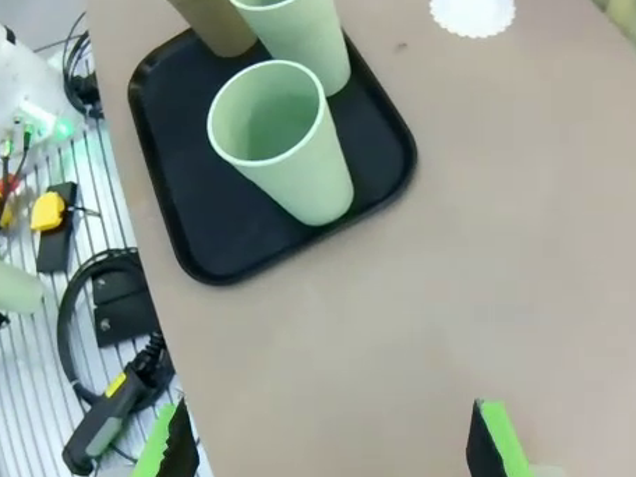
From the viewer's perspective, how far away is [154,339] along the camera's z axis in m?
0.633

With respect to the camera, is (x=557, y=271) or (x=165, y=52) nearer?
(x=557, y=271)

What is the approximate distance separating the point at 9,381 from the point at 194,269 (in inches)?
19.33

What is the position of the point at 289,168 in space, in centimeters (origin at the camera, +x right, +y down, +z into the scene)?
(-2.0, -4.9, 34.5)

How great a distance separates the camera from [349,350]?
442mm

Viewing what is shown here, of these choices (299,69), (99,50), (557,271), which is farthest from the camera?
(99,50)

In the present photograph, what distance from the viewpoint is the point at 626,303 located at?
1.281ft

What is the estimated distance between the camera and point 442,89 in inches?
19.51

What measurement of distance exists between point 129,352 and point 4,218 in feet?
1.271

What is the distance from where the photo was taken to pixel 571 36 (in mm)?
478

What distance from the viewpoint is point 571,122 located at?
451 millimetres

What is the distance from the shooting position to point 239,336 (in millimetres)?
471

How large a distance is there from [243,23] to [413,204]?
28.0 cm

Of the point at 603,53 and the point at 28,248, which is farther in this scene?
the point at 28,248

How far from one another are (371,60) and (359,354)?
31.1 centimetres

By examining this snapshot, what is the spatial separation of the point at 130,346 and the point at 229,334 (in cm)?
26.3

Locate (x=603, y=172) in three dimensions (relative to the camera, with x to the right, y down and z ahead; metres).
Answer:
(0.273, -0.068, 0.429)

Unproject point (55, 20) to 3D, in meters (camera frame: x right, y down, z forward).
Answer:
(-1.302, -1.111, 2.125)

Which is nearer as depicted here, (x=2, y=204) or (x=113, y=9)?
(x=113, y=9)

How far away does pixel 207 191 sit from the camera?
0.527 meters

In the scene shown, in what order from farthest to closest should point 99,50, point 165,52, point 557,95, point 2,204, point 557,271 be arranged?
point 2,204
point 99,50
point 165,52
point 557,95
point 557,271

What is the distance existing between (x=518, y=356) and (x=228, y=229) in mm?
303

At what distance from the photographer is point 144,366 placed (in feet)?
2.008
